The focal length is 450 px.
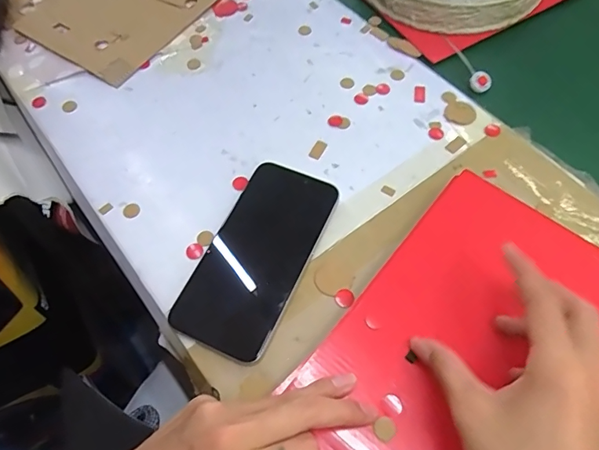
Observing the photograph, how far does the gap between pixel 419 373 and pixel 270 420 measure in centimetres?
10.8

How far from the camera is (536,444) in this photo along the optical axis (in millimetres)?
204

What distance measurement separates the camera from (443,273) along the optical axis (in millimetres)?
320

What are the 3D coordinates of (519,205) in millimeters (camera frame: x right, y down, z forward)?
(171, -15, 347)

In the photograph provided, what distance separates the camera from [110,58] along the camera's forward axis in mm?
466

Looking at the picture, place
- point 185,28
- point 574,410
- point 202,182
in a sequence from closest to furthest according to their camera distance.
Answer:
point 574,410
point 202,182
point 185,28

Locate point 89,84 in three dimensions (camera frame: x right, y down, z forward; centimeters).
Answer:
(-21.3, -14.2, 45.5)

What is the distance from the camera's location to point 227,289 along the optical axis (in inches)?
12.78

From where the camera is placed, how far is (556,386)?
0.706 ft

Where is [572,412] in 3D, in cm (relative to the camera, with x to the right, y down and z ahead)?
(12.7, 8.7, 20.9)

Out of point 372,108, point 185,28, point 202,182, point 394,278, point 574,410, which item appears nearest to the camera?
point 574,410

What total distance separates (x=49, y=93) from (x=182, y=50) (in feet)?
0.458

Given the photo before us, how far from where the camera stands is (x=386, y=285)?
319mm

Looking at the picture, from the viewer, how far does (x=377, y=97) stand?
17.24 inches

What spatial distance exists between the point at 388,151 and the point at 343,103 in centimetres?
6.9

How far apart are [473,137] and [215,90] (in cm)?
25.0

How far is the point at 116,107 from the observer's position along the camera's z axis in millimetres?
438

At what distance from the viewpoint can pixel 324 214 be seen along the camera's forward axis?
0.354 meters

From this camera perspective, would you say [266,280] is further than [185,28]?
No

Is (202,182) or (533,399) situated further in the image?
(202,182)

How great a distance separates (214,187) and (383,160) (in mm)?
151

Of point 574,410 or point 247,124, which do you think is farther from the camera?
point 247,124
